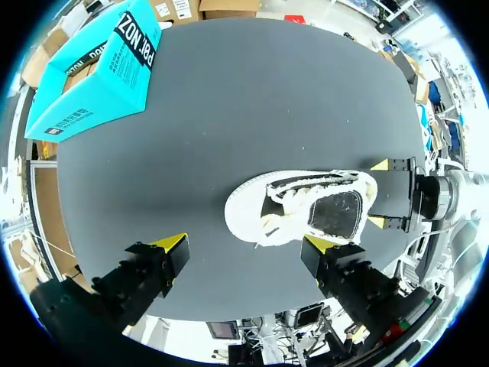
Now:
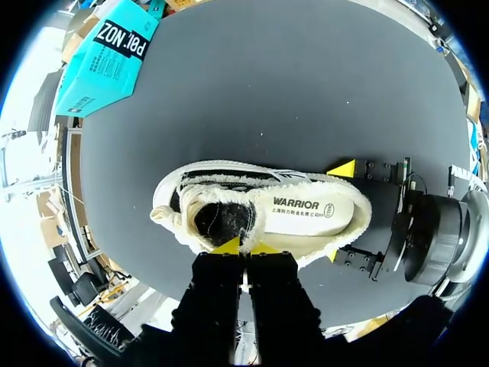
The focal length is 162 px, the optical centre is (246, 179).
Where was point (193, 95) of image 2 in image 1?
[237, 114]
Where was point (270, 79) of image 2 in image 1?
[300, 106]
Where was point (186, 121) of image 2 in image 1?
[235, 140]
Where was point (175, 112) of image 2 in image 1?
[218, 130]
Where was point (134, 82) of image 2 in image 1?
[145, 96]
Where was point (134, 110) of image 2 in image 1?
[152, 128]
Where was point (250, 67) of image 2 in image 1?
[284, 94]
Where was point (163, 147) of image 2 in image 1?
[208, 166]
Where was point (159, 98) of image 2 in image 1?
[191, 115]
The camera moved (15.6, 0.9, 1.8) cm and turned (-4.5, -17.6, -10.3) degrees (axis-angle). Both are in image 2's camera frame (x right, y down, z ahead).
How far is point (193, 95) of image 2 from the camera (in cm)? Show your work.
Match in image 1: (237, 114)
Lens distortion: too large to triangulate
Depth ≈ 20.7 cm
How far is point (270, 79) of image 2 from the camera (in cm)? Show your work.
Match in image 1: (300, 106)
Lens distortion: too large to triangulate
Depth ≈ 18.0 cm
